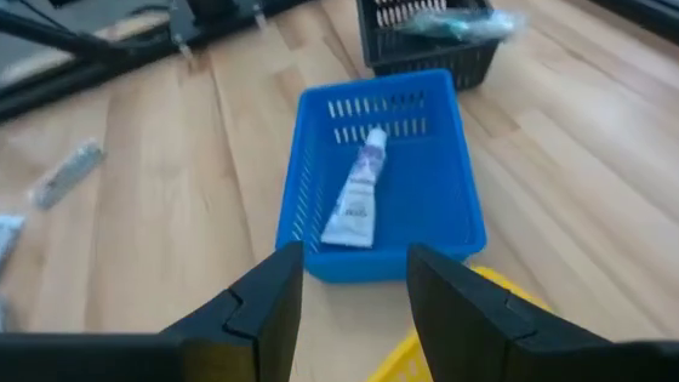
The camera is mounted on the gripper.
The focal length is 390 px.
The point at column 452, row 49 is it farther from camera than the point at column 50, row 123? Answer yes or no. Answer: no
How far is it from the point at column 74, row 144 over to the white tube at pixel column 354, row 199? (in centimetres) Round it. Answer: 35 cm
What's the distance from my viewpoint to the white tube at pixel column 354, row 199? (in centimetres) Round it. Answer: 28 cm
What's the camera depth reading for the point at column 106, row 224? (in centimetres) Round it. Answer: 34 cm
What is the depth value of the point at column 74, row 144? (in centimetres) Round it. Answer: 43 cm
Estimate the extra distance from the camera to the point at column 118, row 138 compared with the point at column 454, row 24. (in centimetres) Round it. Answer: 9 cm
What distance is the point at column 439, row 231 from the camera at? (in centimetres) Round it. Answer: 27 cm
